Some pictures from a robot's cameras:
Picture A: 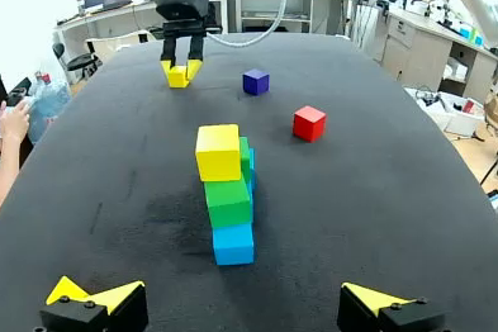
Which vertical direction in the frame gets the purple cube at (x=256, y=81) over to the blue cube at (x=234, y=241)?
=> Down
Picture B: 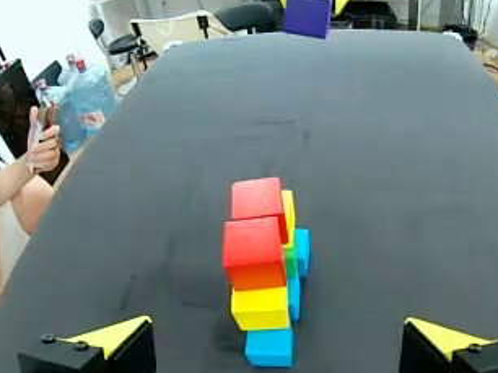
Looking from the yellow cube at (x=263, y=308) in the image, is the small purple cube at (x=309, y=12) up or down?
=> Up
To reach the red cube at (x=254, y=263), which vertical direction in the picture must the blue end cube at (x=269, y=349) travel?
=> Up
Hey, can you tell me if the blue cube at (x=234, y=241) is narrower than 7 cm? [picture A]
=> Yes
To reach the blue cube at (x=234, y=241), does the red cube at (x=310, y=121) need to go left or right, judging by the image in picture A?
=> Left
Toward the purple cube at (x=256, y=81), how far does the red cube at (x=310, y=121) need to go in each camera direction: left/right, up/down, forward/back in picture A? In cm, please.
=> 5.9 cm left, 8.5 cm up, 8.4 cm forward
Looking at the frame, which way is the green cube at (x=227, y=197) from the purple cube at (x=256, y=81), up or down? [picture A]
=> Down
